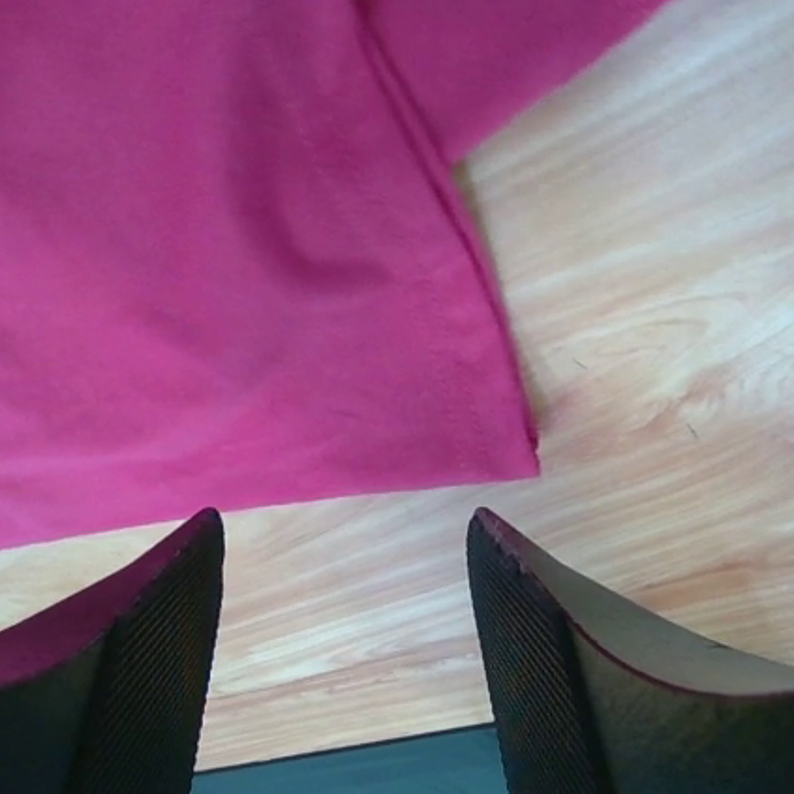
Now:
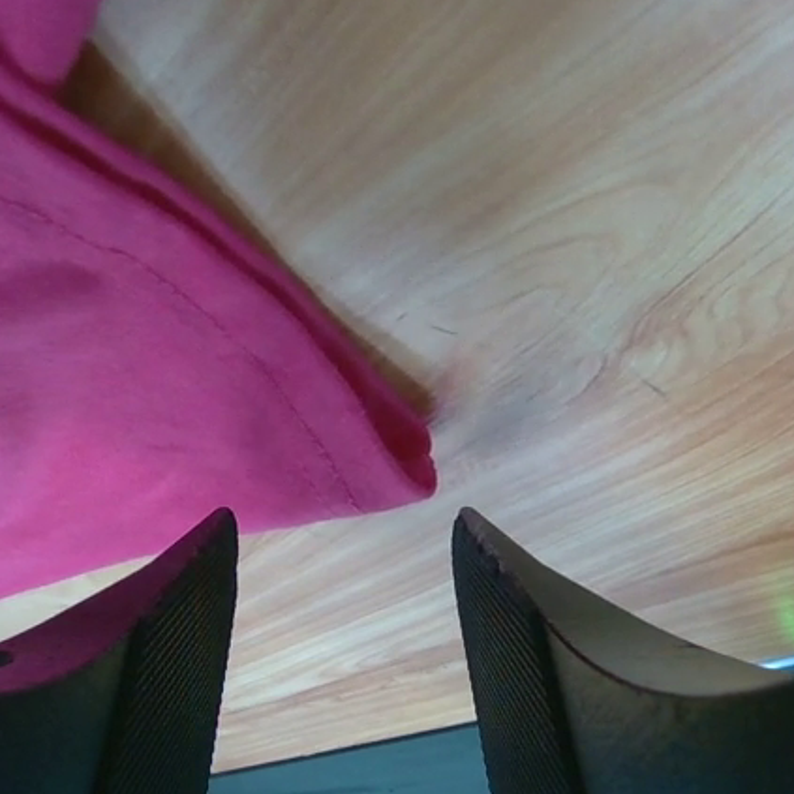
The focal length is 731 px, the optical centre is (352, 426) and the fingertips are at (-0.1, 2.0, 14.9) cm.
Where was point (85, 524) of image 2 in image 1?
[234, 470]
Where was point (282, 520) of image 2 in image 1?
[419, 482]
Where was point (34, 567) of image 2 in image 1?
[164, 503]
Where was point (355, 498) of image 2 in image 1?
[491, 467]
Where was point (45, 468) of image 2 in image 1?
[238, 414]
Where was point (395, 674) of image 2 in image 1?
[395, 667]
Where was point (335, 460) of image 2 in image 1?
[485, 437]
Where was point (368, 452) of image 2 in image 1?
[512, 434]
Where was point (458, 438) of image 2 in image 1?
[556, 443]
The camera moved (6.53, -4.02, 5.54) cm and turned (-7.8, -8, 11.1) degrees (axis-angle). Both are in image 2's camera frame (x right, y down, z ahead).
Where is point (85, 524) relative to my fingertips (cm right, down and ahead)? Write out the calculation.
Same point in image 1: (234, 470)
Lens distortion: small
Without the rotation = (234, 470) rotated by (7.8, 8, -11.1) degrees = (338, 383)
Shift in x = 338 - 85 = 253 px
Pixels from centre = 338 - 352 = -14 px
Depth = (focal length * move right - pixels from centre * move ahead) / shift = (731 * 6.53 - (-14) * 5.54) / 253 = (4773.43 - (-77.56)) / 253 = 4850.99 / 253 = 19.2 cm
Right of the camera = (x - centre x) * depth / focal length = (85 - 352) * 19.2 / 731 = -7.0 cm
Down from the camera = (y - centre y) * depth / focal length = (524 - 426) * 19.2 / 731 = 2.6 cm
From the fingertips = (right, down, depth) - fingertips = (-7.0, 2.6, 19.2) - (-0.1, 2.0, 14.9) = (-6.9, 0.6, 4.3) cm
Between the fingers? no
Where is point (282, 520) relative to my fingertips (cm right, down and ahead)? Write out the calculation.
Same point in image 1: (419, 482)
Lens distortion: small
Without the rotation = (419, 482) rotated by (7.8, 8, -11.1) degrees = (524, 359)
Shift in x = 524 - 282 = 242 px
Pixels from centre = 524 - 352 = 172 px
Depth = (focal length * move right - pixels from centre * move ahead) / shift = (731 * 6.53 - 172 * 5.54) / 242 = (4773.43 - 952.88) / 242 = 3820.55 / 242 = 15.8 cm
Right of the camera = (x - centre x) * depth / focal length = (282 - 352) * 15.8 / 731 = -1.5 cm
Down from the camera = (y - centre y) * depth / focal length = (520 - 426) * 15.8 / 731 = 2.0 cm
From the fingertips = (right, down, depth) - fingertips = (-1.5, 2.0, 15.8) - (-0.1, 2.0, 14.9) = (-1.4, 0.0, 0.9) cm
Between the fingers? maybe
